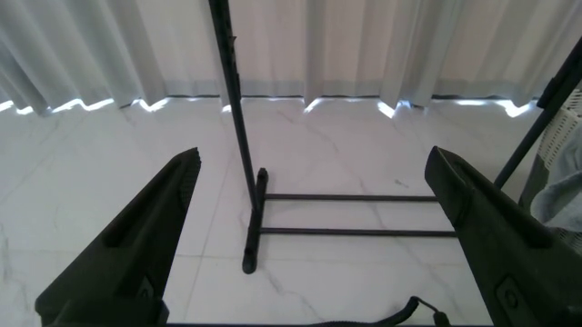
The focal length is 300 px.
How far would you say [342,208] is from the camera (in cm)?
102.8

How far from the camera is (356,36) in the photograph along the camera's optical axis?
1321 millimetres

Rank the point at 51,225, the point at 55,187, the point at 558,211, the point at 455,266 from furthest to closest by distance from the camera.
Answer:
1. the point at 55,187
2. the point at 51,225
3. the point at 455,266
4. the point at 558,211

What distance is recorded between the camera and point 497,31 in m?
1.256

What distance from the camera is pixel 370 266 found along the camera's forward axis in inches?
34.22

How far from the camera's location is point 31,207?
1064mm

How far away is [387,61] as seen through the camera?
1373mm

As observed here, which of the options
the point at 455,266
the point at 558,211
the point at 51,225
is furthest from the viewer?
the point at 51,225

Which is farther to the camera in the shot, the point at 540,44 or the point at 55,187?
the point at 540,44

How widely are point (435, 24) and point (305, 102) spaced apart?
644 mm

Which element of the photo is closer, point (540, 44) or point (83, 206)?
point (83, 206)

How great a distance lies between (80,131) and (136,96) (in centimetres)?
31.5

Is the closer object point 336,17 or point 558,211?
point 558,211

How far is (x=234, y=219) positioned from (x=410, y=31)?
104.5 cm

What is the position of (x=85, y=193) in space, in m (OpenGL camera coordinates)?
(-0.787, -0.110, -1.110)

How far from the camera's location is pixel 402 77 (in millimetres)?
1347

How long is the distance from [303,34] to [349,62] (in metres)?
0.280

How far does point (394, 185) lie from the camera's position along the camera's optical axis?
43.32 inches

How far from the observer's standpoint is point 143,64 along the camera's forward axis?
1.411 meters

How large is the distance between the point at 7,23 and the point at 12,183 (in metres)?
0.686

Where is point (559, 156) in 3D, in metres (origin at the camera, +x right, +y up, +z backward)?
(0.574, 0.016, -0.625)

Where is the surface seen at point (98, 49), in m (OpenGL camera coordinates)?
(-0.875, 0.524, -1.321)

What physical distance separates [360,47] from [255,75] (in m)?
0.528
